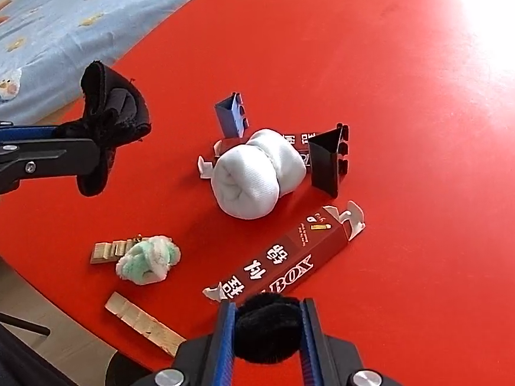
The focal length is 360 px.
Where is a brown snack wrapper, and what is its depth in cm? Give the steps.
Location: (328, 229)
Endpoints: (275, 241), (302, 280)
Size in the image = sqrt((302 - 275)^2 + (280 - 241)^2) = 47 px
Real size: about 2.5 cm
Distance from the camera = focal length * real size / size in the image = 360 * 2.5 / 47 = 19.1 cm
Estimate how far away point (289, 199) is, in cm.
22.6
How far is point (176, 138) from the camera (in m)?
0.28
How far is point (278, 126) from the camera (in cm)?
26.6
